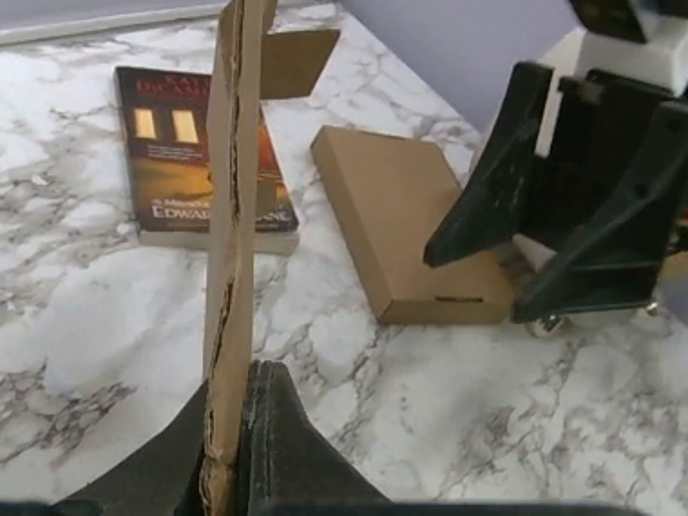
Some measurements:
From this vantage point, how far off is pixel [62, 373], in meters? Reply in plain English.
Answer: From where the picture was taken, pixel [62, 373] is about 0.425 m away.
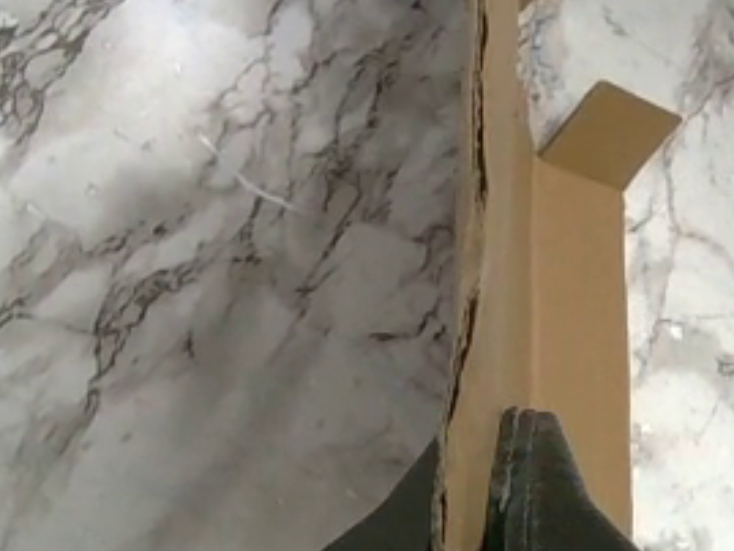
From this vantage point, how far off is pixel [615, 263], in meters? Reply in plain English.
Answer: From where the picture was taken, pixel [615, 263] is about 0.402 m away.
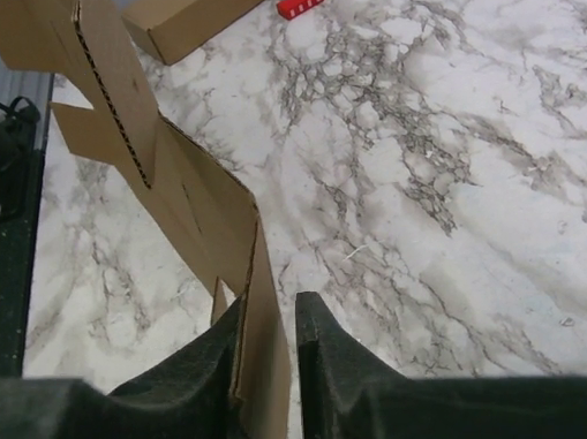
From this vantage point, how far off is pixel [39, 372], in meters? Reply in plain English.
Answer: From where the picture was taken, pixel [39, 372] is about 0.376 m away.
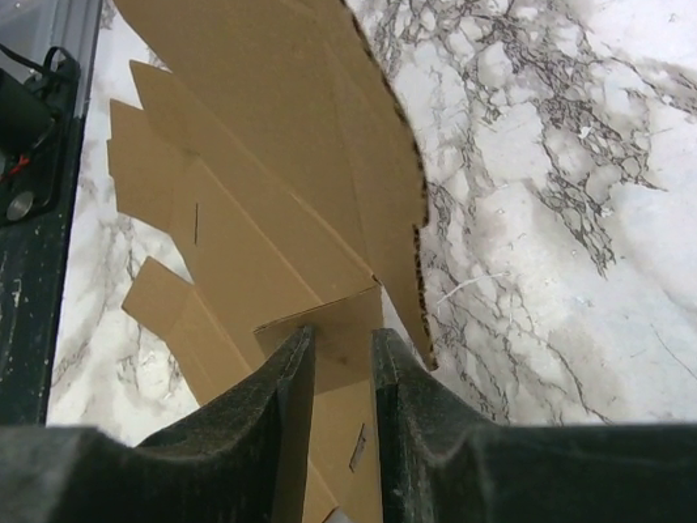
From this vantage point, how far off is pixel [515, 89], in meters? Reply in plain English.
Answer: From where the picture was taken, pixel [515, 89] is about 0.330 m away.
